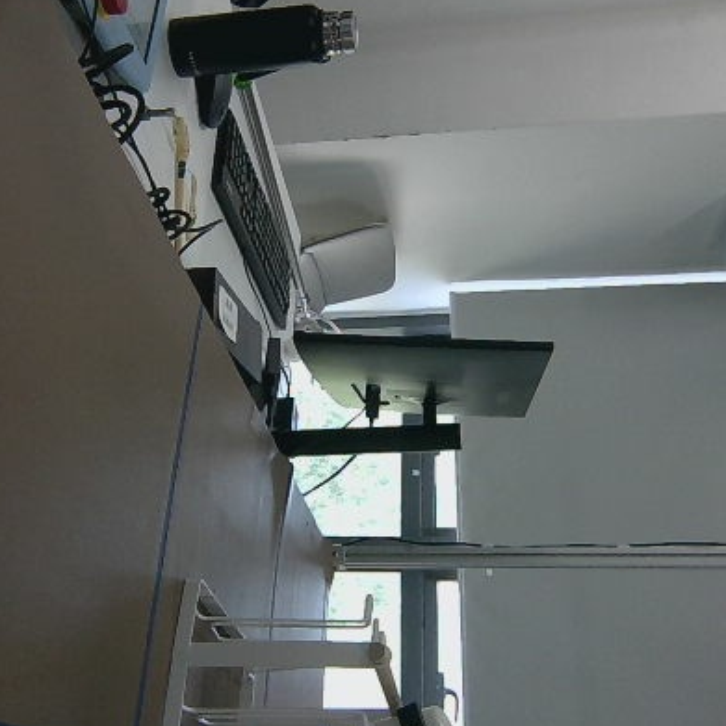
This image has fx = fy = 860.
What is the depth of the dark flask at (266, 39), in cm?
104.5
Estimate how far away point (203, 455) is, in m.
0.803
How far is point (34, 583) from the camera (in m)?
0.492
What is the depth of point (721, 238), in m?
2.678
